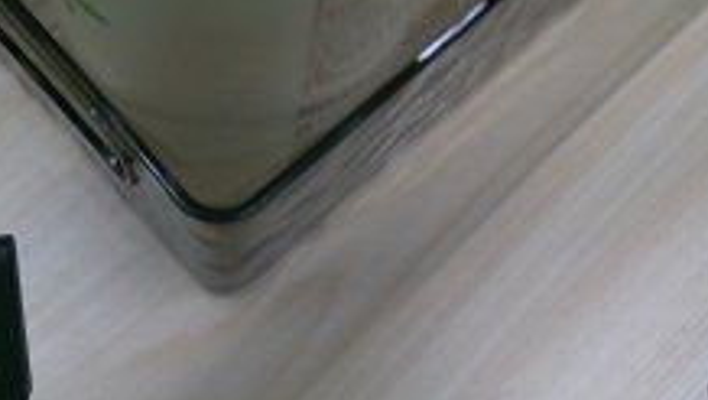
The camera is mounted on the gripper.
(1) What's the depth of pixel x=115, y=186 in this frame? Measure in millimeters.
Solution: 211 millimetres
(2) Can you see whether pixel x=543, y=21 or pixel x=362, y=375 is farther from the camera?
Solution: Pixel x=543, y=21
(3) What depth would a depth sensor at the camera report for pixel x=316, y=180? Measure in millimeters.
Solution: 165 millimetres
